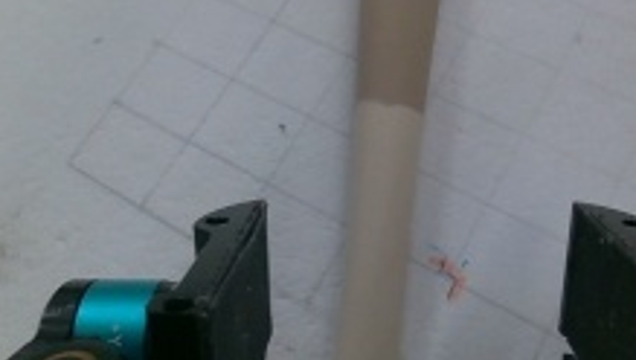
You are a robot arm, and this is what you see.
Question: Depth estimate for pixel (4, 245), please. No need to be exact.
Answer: 6 in

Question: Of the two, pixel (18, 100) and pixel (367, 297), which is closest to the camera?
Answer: Pixel (367, 297)

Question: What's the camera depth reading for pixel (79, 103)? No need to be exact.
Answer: 7 in

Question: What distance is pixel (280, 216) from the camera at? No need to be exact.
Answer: 6 in

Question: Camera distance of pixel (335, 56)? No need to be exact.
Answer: 6 in

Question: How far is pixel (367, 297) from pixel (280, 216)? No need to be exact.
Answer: 1 in

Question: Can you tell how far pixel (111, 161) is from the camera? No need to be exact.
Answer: 6 in

